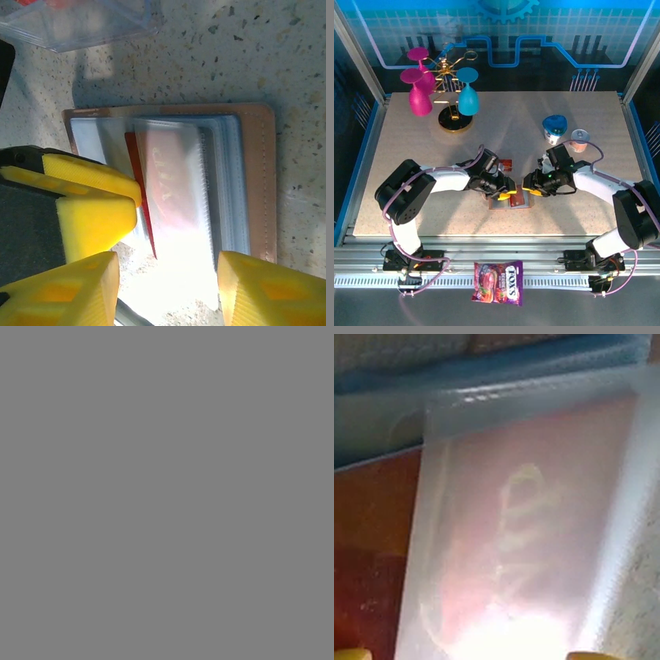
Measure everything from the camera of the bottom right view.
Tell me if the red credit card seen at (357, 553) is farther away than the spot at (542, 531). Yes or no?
no
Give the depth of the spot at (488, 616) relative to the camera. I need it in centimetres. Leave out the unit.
11.3
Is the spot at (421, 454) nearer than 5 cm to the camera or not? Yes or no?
no
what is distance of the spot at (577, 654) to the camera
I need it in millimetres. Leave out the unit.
89
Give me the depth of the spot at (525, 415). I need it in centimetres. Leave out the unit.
9.2
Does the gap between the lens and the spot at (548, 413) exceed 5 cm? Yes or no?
yes
